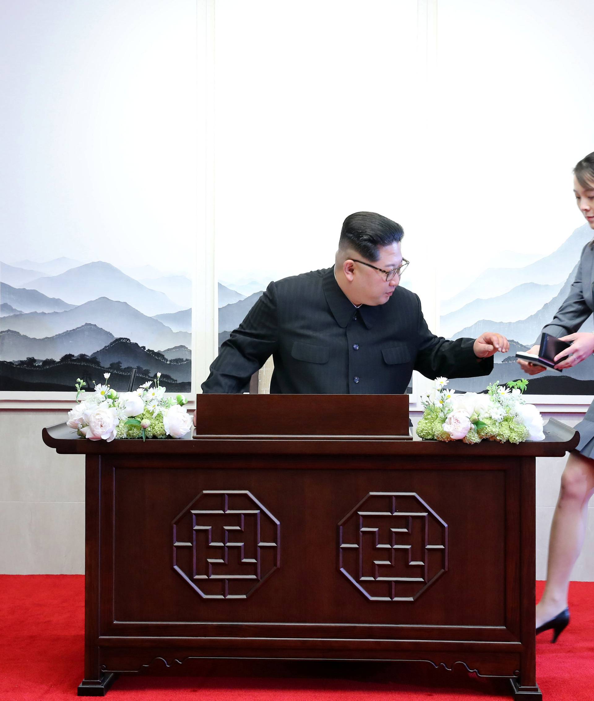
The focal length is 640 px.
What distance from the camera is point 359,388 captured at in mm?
2842

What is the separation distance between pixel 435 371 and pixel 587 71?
7.27 ft

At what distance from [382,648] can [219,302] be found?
226cm

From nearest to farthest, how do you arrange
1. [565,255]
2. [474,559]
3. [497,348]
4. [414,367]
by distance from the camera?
[474,559]
[497,348]
[414,367]
[565,255]

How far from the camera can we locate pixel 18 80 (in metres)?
3.91

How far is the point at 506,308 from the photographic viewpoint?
3.83 m

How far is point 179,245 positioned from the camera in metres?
3.86

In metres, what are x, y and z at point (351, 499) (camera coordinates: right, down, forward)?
(0.19, 0.52, 2.21)

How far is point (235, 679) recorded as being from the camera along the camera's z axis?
7.75 feet

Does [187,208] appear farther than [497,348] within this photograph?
Yes

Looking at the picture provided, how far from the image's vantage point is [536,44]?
380 cm

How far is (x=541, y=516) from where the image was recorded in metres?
3.76

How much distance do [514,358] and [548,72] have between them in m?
1.71

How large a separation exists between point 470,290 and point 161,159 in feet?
6.65

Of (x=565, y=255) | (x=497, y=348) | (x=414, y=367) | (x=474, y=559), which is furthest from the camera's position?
(x=565, y=255)

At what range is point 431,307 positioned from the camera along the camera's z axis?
384 centimetres

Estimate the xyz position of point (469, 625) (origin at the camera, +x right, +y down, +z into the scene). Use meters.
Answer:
(0.59, 0.94, 2.18)

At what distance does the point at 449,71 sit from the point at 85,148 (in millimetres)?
2254

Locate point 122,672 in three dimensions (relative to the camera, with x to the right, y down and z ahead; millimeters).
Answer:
(-613, 1131, 2232)

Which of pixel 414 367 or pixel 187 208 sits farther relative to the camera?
pixel 187 208

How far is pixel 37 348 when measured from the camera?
3898mm

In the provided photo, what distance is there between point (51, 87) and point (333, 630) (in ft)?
11.5
